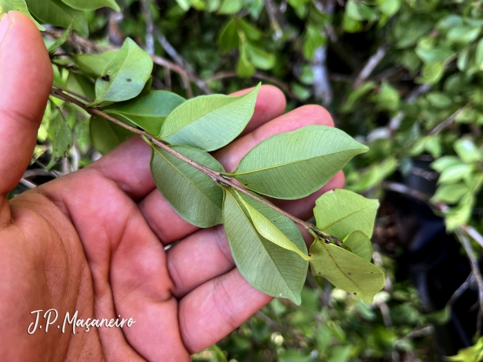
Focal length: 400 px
<question>Give an estimate of the overall length of the leaf midrib near 288,163. No need to be exact.</question>
<answer>~5 cm</answer>
<question>Before I pick it up, is the green leaf near 296,161 wider than 5.2 cm? (Y/N)</question>
<answer>N</answer>
<question>At what distance from the camera does the green leaf near 296,161 appear? No need to be exact.</question>
<answer>~15 cm</answer>
<question>Check the length of the green leaf near 296,161. No need to be exact.</question>
<answer>~5 cm</answer>
